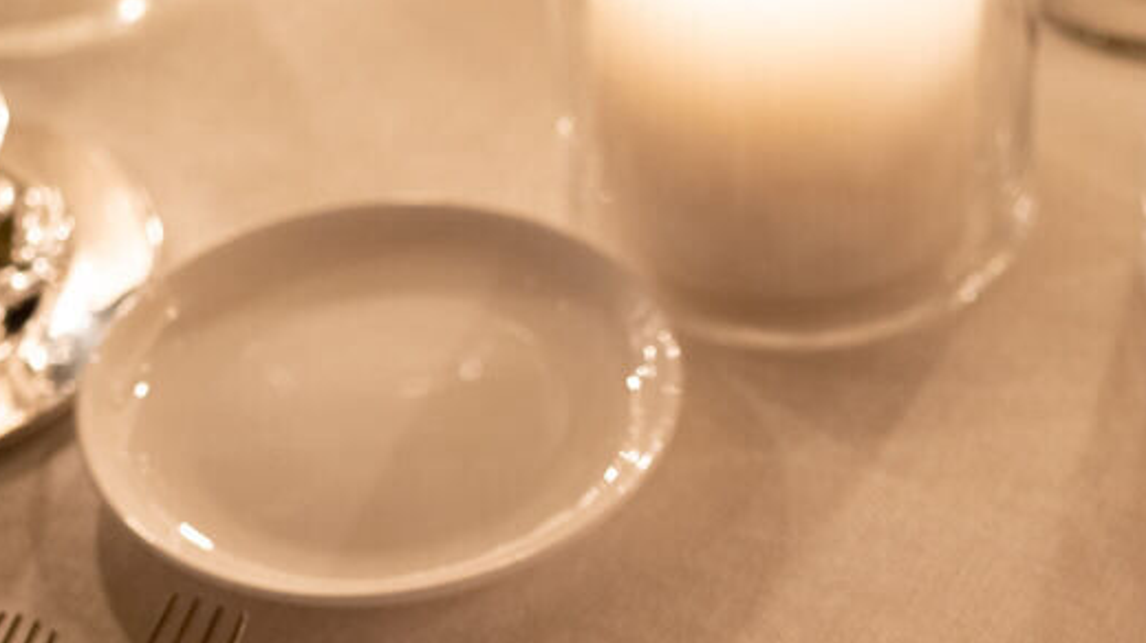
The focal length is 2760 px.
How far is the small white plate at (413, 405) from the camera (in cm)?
89.6
